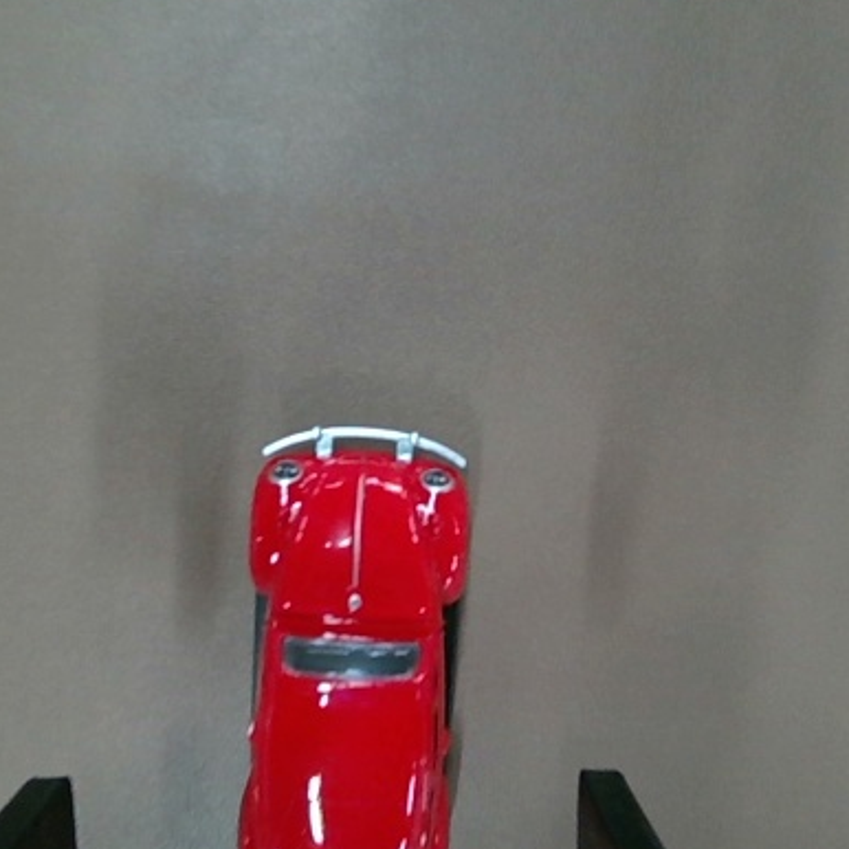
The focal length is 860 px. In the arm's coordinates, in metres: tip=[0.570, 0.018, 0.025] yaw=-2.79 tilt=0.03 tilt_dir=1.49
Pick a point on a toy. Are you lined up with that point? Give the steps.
Toy: pixel (350, 715)
Where the gripper would land: (331, 791)
Offset right in the picture ≈ 0.005 m
Offset up in the picture ≈ 0.019 m
Picture right, in the arm's axes = (cos(yaw), sin(yaw)) = (cos(-2.79), sin(-2.79)) = (-0.939, -0.344)
Picture up, in the arm's axes = (-sin(yaw), cos(yaw)) = (0.344, -0.939)
Move = offset right × picture right + offset up × picture up = 0.005 × (-0.939, -0.344) + 0.019 × (0.344, -0.939) = (0.002, -0.020) m
Goal = tip + move = (0.570, 0.018) + (0.002, -0.020) = (0.572, -0.002) m
Length of the move = √(0.002² + (-0.020)²) = 0.02010 m
Lined up (within 0.02 m)? 0.02010 ≥ 0.02, so no
